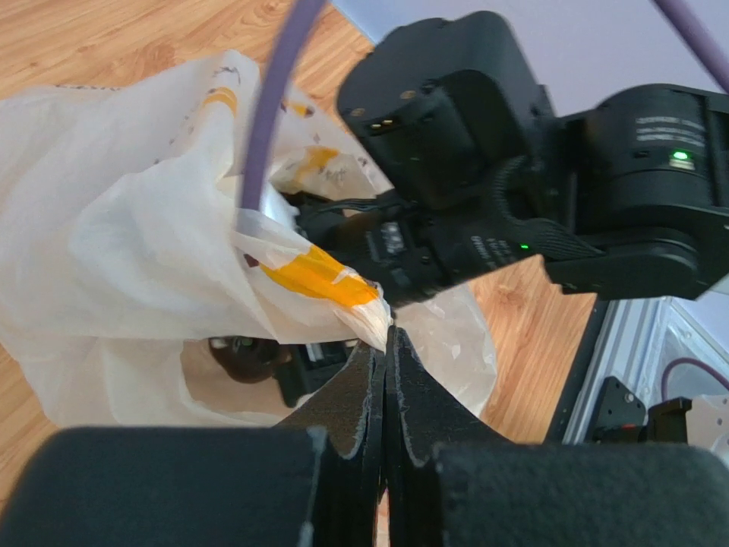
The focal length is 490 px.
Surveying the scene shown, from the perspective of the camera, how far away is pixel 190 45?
1.688 feet

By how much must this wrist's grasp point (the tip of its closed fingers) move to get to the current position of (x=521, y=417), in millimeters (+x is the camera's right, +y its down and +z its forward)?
(165, 137, 380)

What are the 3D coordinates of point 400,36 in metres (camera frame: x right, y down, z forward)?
(0.014, -0.091, 0.190)

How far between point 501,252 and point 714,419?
331 millimetres

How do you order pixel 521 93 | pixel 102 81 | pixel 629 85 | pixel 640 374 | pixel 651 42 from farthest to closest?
pixel 640 374, pixel 629 85, pixel 651 42, pixel 102 81, pixel 521 93

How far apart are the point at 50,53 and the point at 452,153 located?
0.432 m

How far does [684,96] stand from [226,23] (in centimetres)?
49.4

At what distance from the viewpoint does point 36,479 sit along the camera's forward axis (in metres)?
0.033

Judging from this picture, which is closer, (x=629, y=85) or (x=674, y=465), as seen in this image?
(x=674, y=465)

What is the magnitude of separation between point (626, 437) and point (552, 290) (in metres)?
0.192

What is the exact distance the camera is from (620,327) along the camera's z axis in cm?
65.2

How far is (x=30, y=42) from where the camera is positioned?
0.442m

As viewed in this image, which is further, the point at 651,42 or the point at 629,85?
the point at 629,85

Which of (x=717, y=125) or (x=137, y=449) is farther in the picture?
(x=717, y=125)

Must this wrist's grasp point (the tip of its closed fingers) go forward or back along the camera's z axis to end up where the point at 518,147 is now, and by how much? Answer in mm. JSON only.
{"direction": "forward", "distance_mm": 30}

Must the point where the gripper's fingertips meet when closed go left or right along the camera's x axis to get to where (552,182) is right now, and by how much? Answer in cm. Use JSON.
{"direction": "right", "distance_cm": 6.7}

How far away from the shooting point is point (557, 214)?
19.2 cm

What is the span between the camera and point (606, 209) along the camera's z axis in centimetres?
17.8

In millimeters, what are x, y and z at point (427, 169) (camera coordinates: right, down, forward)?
(25, -40, 190)

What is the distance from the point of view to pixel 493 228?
0.673 feet

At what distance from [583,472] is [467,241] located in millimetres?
191

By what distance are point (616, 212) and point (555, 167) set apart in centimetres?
3.1

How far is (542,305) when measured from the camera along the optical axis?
605 mm

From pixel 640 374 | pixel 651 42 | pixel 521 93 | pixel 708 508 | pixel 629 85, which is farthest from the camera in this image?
pixel 640 374

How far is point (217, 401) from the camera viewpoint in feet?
1.295

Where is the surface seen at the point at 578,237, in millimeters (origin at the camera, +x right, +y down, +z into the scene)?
(82, -14, 186)

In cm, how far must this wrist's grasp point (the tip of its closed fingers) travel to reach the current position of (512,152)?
8.8
